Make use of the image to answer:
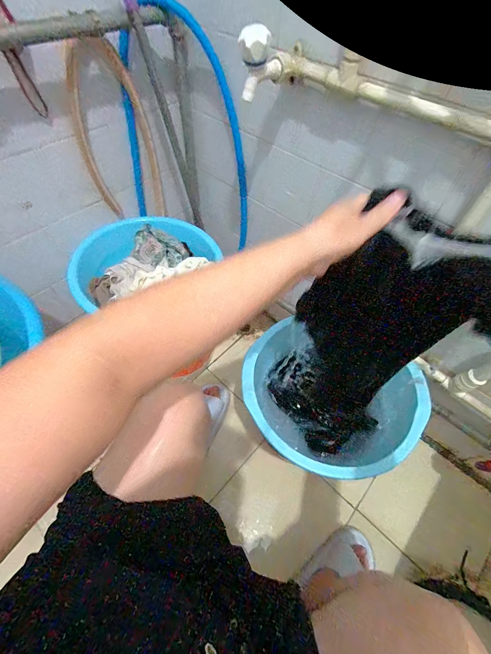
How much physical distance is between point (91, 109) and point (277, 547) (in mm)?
1108

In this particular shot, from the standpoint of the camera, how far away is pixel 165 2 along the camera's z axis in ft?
1.723

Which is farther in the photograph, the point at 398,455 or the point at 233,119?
the point at 233,119

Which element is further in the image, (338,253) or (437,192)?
(437,192)

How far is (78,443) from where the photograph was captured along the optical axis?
21.4cm

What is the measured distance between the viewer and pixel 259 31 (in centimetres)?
39.6

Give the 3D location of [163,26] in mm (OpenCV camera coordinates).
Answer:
(-161, -587, 553)

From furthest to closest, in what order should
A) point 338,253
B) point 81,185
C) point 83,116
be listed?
1. point 81,185
2. point 83,116
3. point 338,253

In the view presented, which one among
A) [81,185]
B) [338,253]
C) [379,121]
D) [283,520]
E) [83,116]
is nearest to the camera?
[338,253]

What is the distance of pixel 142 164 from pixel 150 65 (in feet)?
0.681

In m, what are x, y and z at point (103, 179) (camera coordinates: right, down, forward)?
(-0.355, -0.369, 0.709)

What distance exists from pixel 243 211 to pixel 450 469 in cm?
94.8

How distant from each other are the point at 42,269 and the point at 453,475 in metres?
1.246

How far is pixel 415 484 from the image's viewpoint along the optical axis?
832 millimetres

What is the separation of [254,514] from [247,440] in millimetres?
193

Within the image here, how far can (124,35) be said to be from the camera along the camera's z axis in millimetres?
541

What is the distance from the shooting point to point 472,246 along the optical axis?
0.878 feet

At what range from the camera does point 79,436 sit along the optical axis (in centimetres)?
21.3

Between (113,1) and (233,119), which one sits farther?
(233,119)

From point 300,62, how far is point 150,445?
0.636 m

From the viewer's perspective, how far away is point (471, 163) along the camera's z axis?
41.7 centimetres

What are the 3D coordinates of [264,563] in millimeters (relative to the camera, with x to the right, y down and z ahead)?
(46, 589, 704)

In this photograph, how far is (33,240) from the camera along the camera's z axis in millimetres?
674
